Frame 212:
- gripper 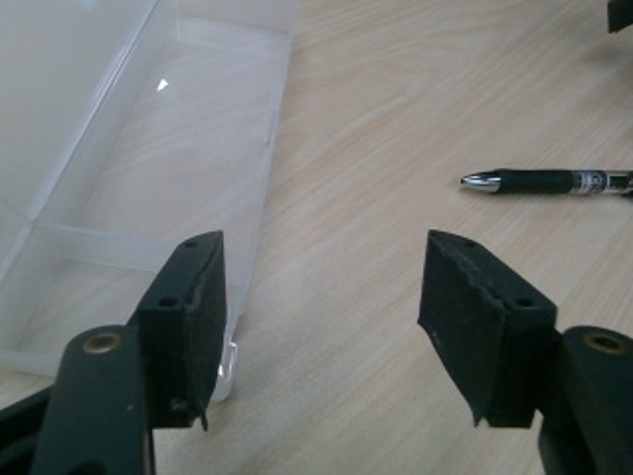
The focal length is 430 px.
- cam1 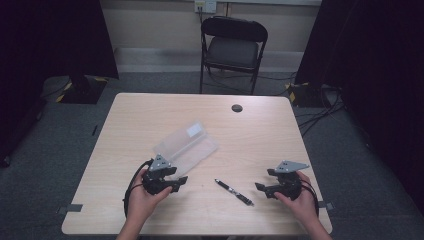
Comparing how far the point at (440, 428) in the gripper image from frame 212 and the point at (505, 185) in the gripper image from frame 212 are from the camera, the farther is the point at (505, 185) in the gripper image from frame 212.
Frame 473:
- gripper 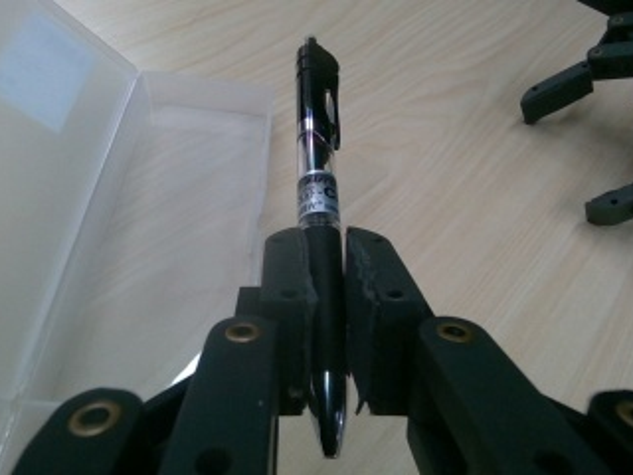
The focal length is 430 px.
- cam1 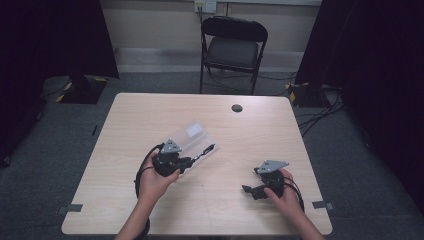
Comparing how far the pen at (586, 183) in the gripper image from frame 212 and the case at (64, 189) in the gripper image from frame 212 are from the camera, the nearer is the case.
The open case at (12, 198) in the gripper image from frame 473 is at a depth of 0.152 m.
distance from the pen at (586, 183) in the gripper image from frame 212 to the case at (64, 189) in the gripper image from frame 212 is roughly 0.231 m
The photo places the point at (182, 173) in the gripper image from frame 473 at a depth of 0.214 m.
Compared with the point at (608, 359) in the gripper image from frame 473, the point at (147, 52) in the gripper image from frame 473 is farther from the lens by 0.060 m.
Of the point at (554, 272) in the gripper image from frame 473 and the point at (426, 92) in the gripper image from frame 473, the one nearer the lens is the point at (554, 272) in the gripper image from frame 473.
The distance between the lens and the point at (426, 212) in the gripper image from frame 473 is 0.229 m.
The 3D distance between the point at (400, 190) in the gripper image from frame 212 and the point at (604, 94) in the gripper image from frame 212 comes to 0.174 m.
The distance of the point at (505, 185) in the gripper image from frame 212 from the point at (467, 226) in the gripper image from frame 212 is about 0.028 m.
